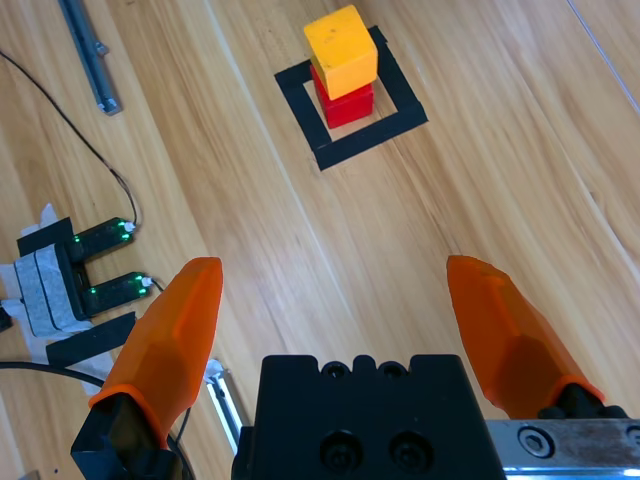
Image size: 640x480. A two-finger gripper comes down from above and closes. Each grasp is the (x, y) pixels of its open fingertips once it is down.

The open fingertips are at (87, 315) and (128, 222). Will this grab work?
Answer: No

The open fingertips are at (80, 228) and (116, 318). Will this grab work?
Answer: Yes

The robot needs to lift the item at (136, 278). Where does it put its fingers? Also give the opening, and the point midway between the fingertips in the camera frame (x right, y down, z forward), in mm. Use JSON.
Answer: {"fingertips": [[76, 230], [105, 323]], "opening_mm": 90, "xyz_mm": [-204, 24, 347]}

